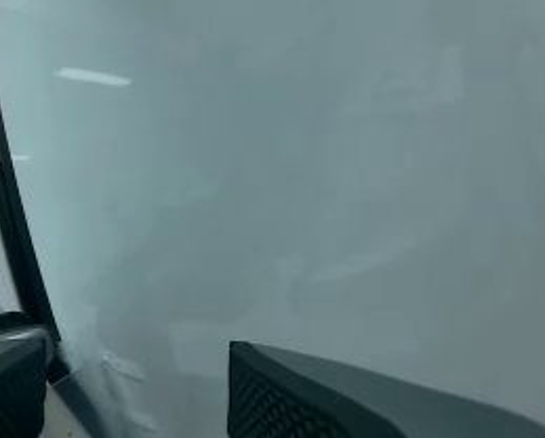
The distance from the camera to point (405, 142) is 99 mm.
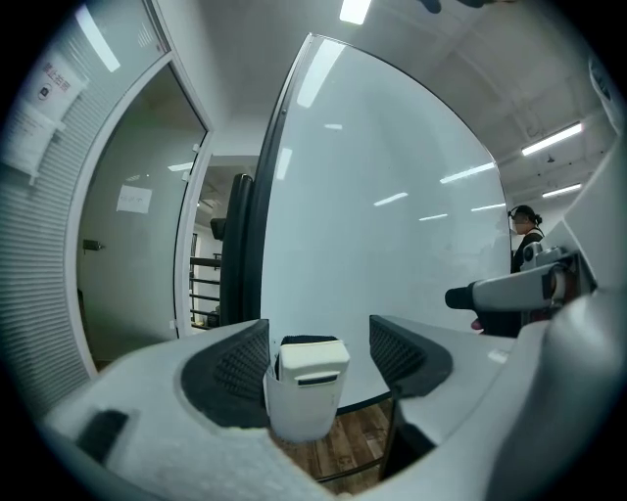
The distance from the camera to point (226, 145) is 1253 mm.
